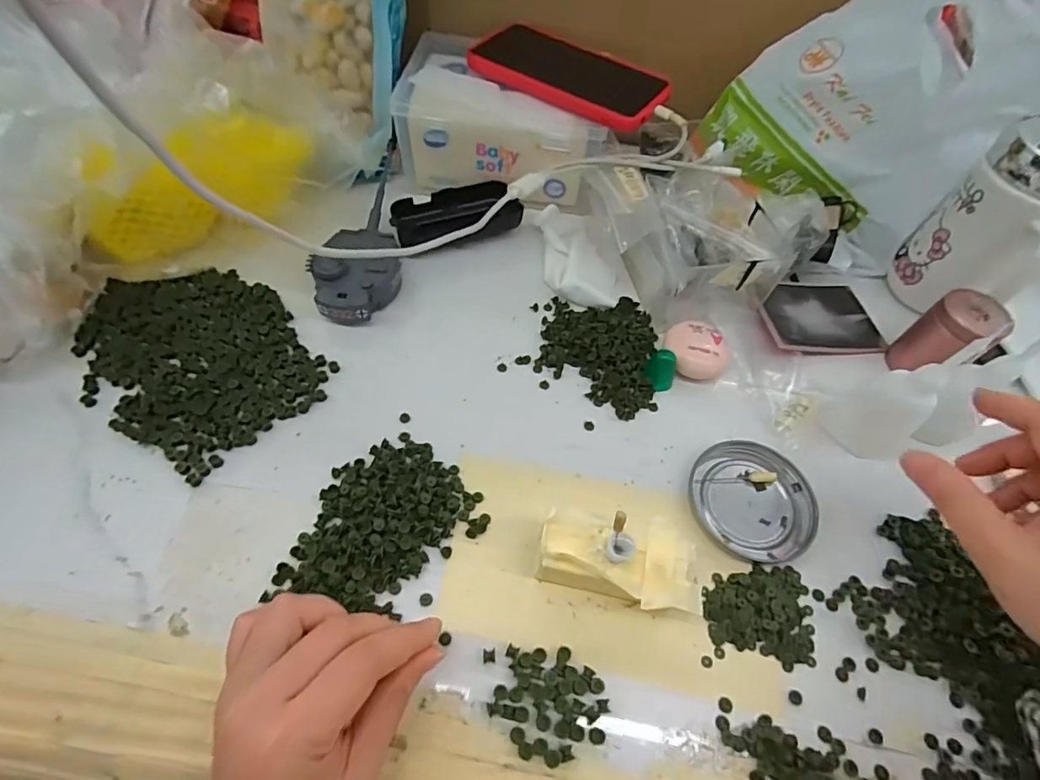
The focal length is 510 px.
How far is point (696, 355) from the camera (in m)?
0.370
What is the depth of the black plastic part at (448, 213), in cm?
44.8
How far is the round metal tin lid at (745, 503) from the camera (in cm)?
33.2
